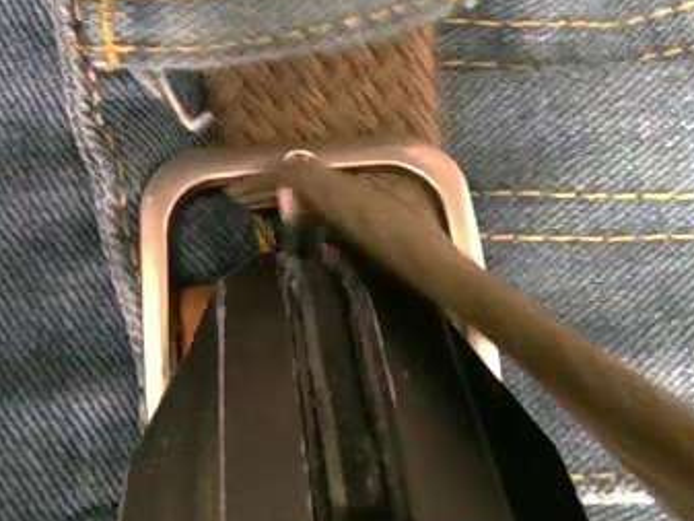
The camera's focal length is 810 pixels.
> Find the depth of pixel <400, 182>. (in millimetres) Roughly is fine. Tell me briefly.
Pixel <400, 182> sits 97 mm from the camera.
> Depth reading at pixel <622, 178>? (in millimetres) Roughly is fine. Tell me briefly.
Pixel <622, 178> sits 111 mm from the camera.
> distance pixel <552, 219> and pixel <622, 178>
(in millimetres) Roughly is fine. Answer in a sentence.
Pixel <622, 178> lies at a distance from pixel <552, 219> of about 11 mm.
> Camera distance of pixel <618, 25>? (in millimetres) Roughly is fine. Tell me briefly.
Pixel <618, 25> lies at roughly 114 mm from the camera.
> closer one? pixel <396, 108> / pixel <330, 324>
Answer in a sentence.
In this photo, of pixel <396, 108> and pixel <330, 324>, the one closer to the camera is pixel <330, 324>.
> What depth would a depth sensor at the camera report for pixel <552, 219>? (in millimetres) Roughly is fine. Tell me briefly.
The camera is separated from pixel <552, 219> by 110 mm.
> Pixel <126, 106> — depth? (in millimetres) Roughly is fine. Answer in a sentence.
Relative to the camera, pixel <126, 106> sits at a depth of 96 mm.
